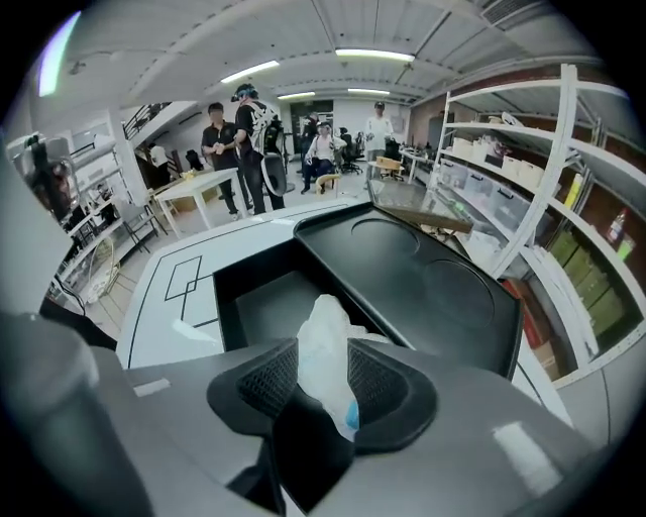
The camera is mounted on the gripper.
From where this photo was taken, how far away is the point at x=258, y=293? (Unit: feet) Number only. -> 0.6
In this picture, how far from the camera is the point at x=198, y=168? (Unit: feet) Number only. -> 13.1
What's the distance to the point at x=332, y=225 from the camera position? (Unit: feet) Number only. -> 0.6
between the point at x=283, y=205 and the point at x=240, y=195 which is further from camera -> point at x=283, y=205
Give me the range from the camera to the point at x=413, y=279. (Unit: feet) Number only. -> 0.4
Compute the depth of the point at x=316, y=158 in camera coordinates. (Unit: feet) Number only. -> 8.2
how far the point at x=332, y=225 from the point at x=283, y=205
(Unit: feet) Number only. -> 5.9
